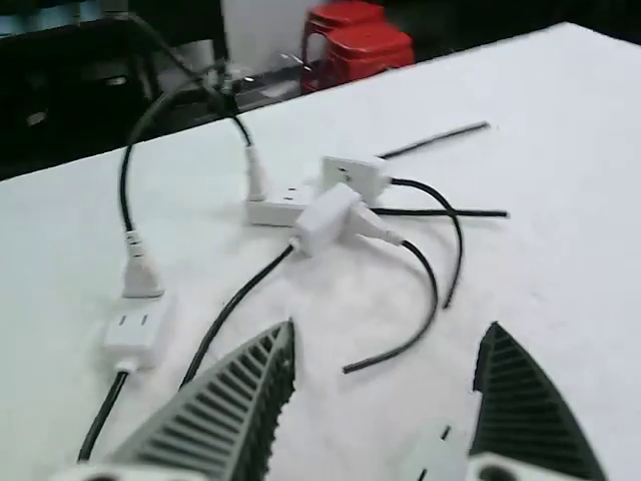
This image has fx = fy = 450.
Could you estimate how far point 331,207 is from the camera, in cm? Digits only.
31.2
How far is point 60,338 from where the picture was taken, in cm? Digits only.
27.8
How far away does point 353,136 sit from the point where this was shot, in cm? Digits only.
41.5
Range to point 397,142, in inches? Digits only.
16.0
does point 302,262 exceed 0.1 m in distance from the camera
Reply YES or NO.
YES.
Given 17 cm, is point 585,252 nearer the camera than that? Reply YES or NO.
NO.
